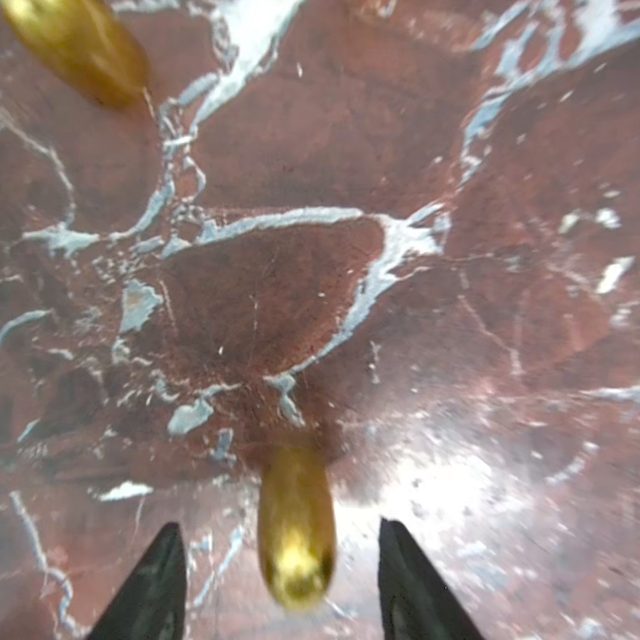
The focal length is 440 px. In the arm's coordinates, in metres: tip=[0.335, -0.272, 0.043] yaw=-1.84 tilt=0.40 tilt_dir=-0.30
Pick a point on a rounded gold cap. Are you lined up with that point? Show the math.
Rounded gold cap: at (296, 532)
Going straight down, the gripper lands at: (282, 539)
Error right in the image ≈ 0.002 m
Error up in the image ≈ 0.004 m
Image right, in the arm's axes = (cos(yaw), sin(yaw)) = (cos(-1.84), sin(-1.84)) = (-0.266, -0.964)
Image up, in the arm's axes = (-sin(yaw), cos(yaw)) = (0.964, -0.266)
Move = error right * image right + error up * image up = 0.002 * (-0.266, -0.964) + 0.004 * (0.964, -0.266) = (0.003, -0.003) m
New position = tip + move = (0.335, -0.272) + (0.003, -0.003) = (0.338, -0.275) m
Length of the move = sqrt(0.003^2 + (-0.003)^2) = 0.004 m
Lined up (within 0.02 m)? 0.004 < 0.02, so yes
